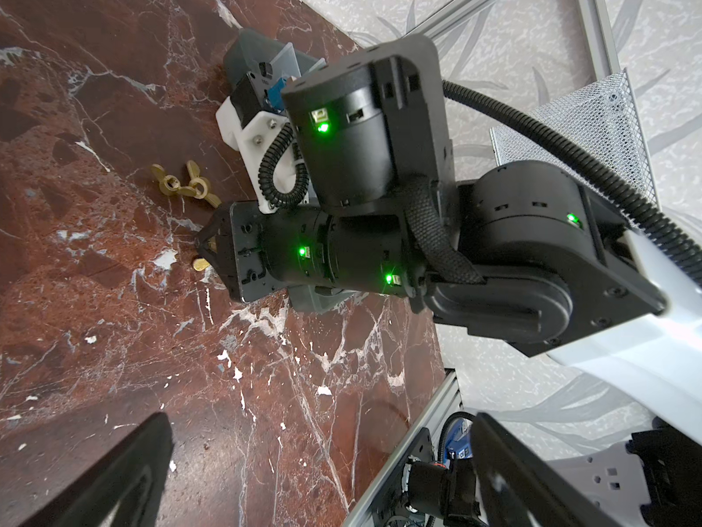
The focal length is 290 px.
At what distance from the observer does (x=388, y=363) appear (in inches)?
20.39

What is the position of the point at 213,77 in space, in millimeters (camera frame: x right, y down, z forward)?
(-154, -193, 315)

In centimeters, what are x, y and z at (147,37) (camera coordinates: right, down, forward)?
(-19.3, -20.0, 26.1)

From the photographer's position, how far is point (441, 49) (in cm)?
67.7

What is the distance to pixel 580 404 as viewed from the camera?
0.631 meters

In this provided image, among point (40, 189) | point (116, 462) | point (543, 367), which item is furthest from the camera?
point (543, 367)

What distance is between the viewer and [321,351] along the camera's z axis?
39.0cm

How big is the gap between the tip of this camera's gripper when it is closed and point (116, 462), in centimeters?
5.5

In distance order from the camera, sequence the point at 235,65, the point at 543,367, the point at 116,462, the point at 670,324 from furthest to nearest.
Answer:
the point at 543,367
the point at 235,65
the point at 670,324
the point at 116,462

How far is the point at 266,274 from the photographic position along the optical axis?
21.6 centimetres

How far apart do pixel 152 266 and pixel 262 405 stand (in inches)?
6.67

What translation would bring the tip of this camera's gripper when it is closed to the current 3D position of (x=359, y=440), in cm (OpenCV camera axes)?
(2.0, 18.3, 32.9)

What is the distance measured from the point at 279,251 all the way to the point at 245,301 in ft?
0.132

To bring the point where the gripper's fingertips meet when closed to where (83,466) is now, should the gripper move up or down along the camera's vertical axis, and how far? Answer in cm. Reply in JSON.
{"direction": "down", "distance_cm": 7.8}

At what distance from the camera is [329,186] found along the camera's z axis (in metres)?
0.141

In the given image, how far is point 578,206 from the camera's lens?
14.7 cm

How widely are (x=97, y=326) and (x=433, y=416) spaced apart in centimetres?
59.9

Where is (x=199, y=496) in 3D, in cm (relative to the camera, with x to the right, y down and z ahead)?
(-12.9, 18.5, 24.1)

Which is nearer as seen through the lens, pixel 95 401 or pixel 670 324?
pixel 670 324

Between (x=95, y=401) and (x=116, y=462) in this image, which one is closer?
(x=116, y=462)

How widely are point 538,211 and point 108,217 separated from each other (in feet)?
0.930

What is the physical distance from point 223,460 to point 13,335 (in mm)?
185

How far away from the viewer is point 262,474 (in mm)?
291

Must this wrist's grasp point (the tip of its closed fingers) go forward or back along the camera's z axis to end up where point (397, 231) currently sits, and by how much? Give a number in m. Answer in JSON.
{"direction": "forward", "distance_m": 0.069}

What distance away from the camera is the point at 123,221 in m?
0.223

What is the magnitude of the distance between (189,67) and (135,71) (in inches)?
2.33
